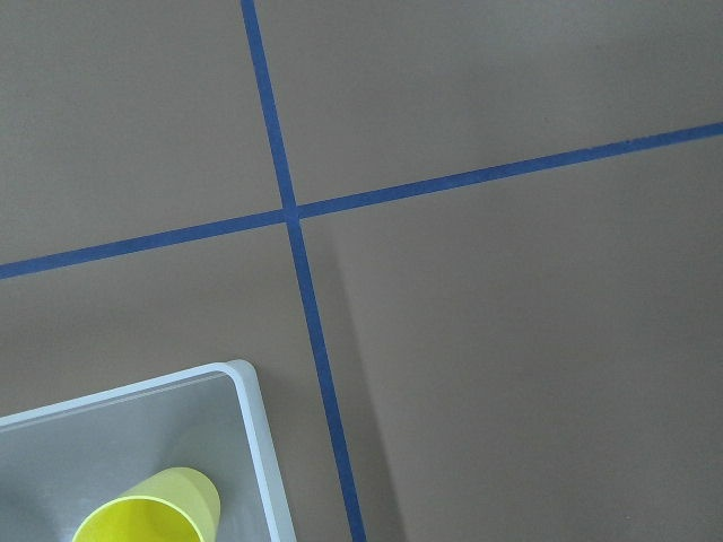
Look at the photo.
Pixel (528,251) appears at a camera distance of 40 centimetres.
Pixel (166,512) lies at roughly 37 centimetres from the camera.
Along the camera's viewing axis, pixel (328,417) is 39 centimetres out.
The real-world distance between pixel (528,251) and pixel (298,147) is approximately 19 centimetres.
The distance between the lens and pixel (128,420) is 38 centimetres.
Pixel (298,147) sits 39 centimetres from the camera.
